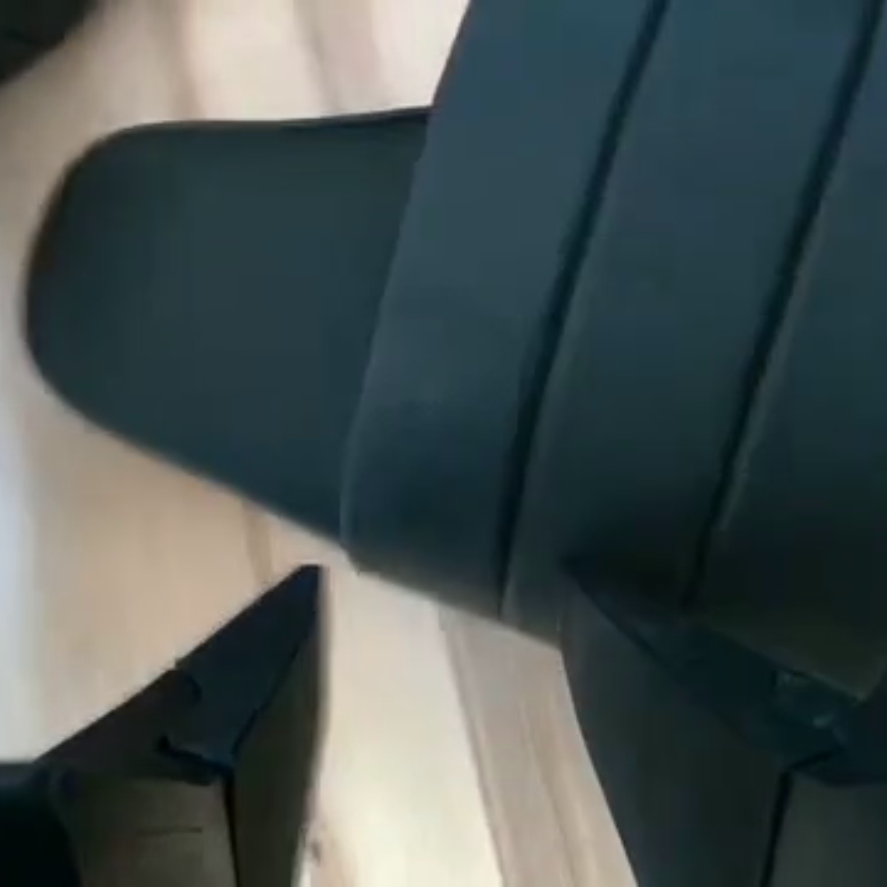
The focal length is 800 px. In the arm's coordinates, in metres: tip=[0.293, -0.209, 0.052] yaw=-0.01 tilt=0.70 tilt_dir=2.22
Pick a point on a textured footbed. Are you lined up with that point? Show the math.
Textured footbed: pixel (220, 230)
Going straight down, the gripper lands at: (480, 591)
Error right in the picture ≈ -0.074 m
Error up in the picture ≈ 0.089 m
Picture right, in the arm's axes = (cos(yaw), sin(yaw)) = (cos(-0.01), sin(-0.01)) = (1.000, -0.010)
Picture up, in the arm's axes = (-sin(yaw), cos(yaw)) = (0.010, 1.000)
Move = error right * picture right + error up * picture up = -0.074 * (1.000, -0.010) + 0.089 * (0.010, 1.000) = (-0.073, 0.090) m
Target = tip + move = (0.293, -0.209) + (-0.073, 0.090) = (0.220, -0.119) m
Distance to move = sqrt((-0.073)^2 + 0.090^2) = 0.116 m
Lined up (within 0.02 m)? 0.116 >= 0.02, so no
